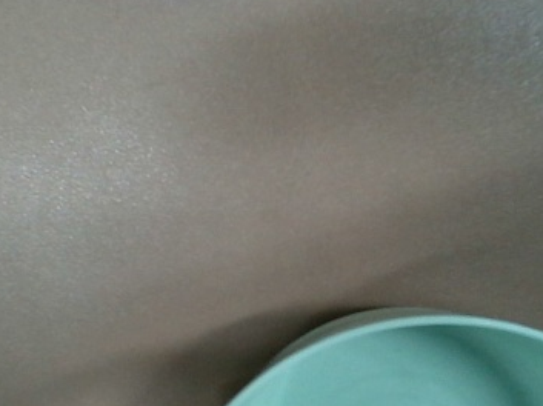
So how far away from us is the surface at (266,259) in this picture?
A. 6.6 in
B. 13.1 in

A

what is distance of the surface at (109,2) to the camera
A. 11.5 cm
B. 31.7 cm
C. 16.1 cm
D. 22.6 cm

C

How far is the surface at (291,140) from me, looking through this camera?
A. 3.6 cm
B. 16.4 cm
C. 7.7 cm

B

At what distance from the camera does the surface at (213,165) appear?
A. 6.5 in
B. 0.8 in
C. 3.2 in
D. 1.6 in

A

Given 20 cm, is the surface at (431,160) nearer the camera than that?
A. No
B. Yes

B

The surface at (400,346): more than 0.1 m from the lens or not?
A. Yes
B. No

A

